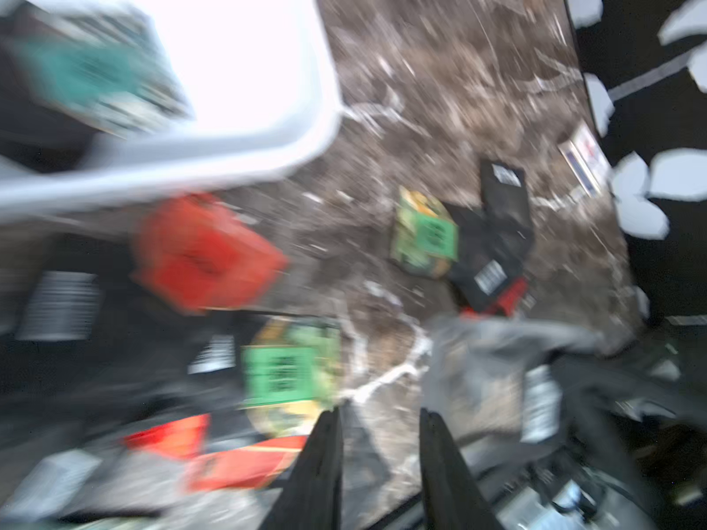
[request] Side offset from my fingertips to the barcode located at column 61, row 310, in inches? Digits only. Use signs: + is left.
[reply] 7.0
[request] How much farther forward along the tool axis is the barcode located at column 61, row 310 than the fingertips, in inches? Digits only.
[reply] 2.7
